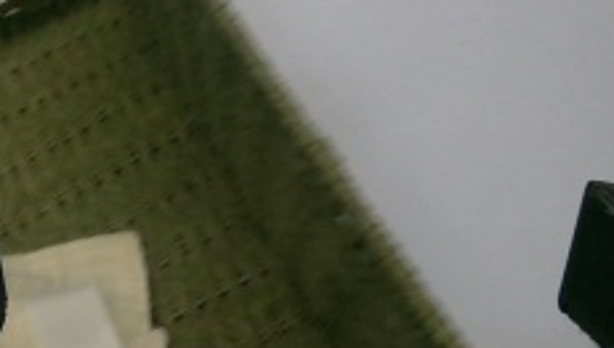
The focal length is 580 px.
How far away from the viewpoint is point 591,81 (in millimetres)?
307

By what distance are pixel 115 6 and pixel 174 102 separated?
6.9 centimetres

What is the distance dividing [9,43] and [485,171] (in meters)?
0.25

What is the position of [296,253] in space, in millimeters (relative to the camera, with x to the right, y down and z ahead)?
(-5, 30, 219)

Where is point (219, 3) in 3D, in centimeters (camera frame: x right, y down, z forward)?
(-2.5, -4.8, 16.6)

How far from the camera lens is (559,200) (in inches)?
11.01

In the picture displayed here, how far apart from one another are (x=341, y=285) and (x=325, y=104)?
0.420 feet

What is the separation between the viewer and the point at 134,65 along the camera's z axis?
0.29m

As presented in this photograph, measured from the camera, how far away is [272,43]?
0.998 ft

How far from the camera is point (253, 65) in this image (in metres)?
0.16

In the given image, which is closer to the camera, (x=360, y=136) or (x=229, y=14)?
(x=229, y=14)

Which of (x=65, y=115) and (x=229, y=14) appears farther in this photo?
(x=65, y=115)

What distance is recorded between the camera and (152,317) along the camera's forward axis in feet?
0.79

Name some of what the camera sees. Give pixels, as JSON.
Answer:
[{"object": "basket wall", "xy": [307, 293]}]

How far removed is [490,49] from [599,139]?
6.9 centimetres

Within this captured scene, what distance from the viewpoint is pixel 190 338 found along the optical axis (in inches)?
9.37

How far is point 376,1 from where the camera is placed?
1.048 feet
